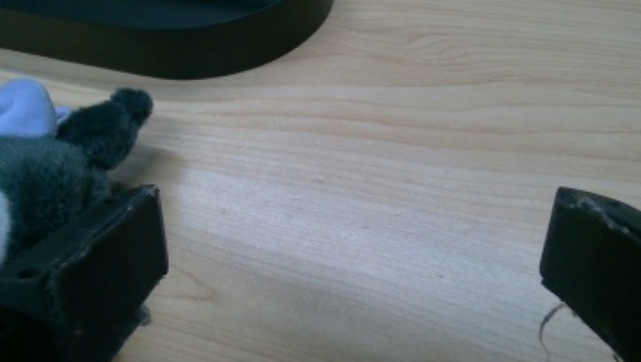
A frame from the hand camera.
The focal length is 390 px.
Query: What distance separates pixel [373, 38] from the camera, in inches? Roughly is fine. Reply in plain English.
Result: The photo places pixel [373, 38] at a depth of 8 inches.
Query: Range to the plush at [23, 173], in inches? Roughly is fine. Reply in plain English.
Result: The distance from the camera to the plush at [23, 173] is 4 inches.
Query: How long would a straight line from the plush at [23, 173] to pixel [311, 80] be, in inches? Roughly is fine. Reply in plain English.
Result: The distance of the plush at [23, 173] from pixel [311, 80] is about 5 inches.
